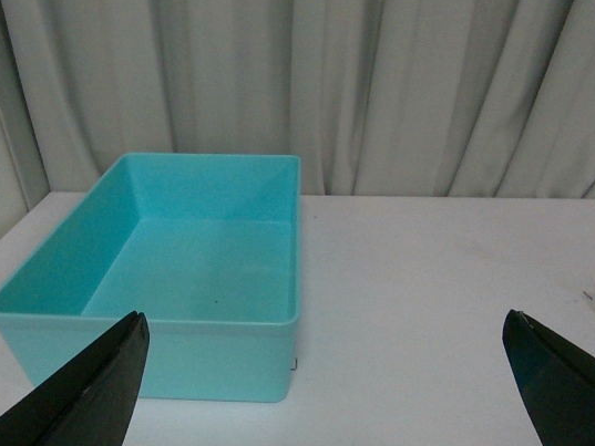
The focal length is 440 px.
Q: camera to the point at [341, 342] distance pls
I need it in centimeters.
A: ~43.9 cm
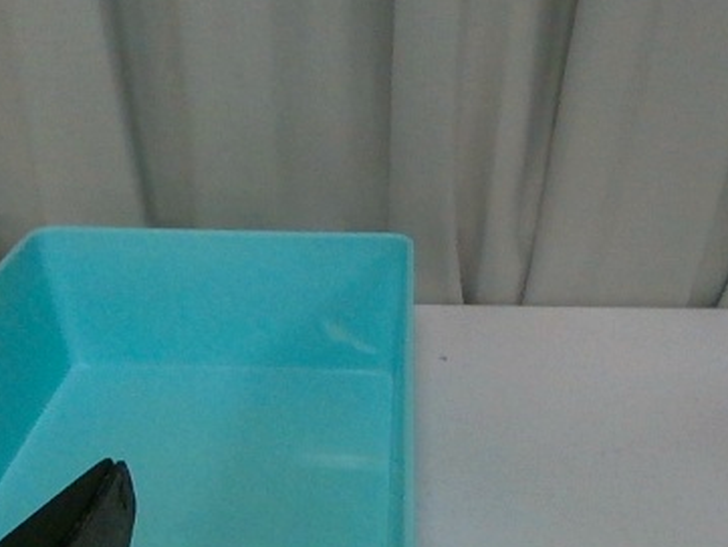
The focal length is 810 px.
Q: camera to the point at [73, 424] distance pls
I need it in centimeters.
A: ~50.0 cm
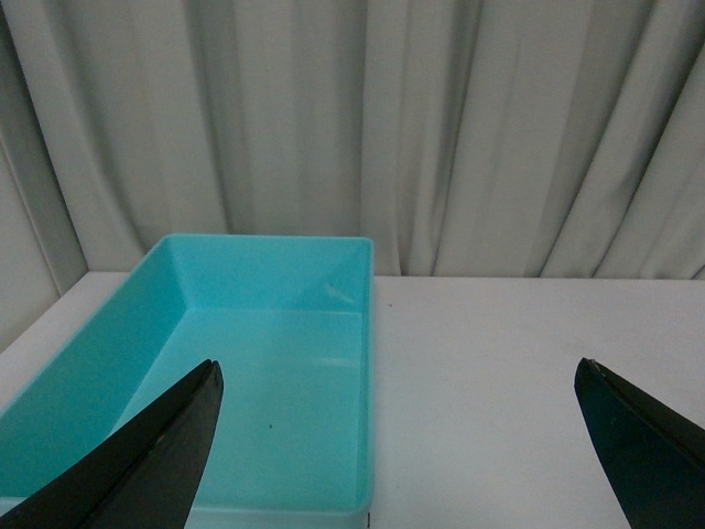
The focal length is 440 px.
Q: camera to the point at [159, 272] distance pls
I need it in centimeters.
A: ~49.0 cm
